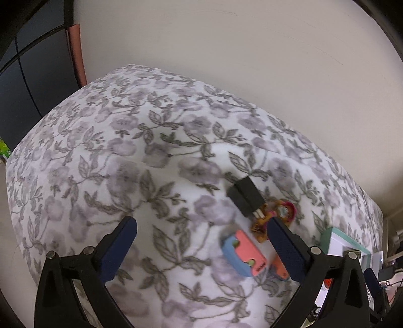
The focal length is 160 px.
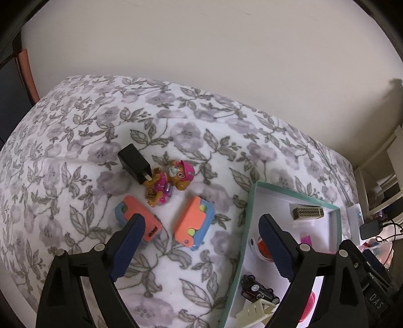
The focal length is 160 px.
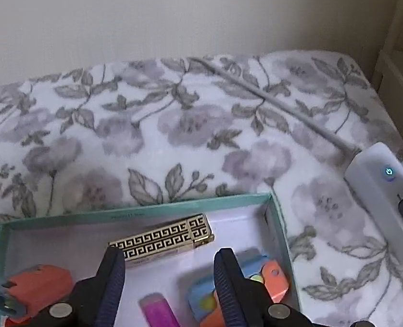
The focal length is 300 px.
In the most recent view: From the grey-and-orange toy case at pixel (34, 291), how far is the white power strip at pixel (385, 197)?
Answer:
approximately 28.1 cm
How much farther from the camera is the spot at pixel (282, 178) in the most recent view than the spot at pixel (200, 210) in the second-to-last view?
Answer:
6.0 cm
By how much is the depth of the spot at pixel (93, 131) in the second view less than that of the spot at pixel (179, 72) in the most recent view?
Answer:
9.0 cm
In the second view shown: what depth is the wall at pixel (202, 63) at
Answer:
approximately 33.8 cm
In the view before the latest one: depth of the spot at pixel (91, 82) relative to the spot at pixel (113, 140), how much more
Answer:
approximately 11.1 cm
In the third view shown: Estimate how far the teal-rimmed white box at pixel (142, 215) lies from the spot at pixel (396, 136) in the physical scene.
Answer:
approximately 30.0 cm
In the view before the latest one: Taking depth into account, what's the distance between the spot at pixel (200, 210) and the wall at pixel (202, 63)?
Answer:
approximately 36.8 cm
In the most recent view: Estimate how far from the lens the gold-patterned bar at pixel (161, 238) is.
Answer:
approximately 21.7 cm
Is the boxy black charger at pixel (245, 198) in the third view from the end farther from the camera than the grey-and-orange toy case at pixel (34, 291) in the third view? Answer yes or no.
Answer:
yes
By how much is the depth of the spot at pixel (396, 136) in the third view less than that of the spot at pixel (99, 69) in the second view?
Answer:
9.9 cm
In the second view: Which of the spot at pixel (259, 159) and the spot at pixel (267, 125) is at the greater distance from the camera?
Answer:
the spot at pixel (267, 125)
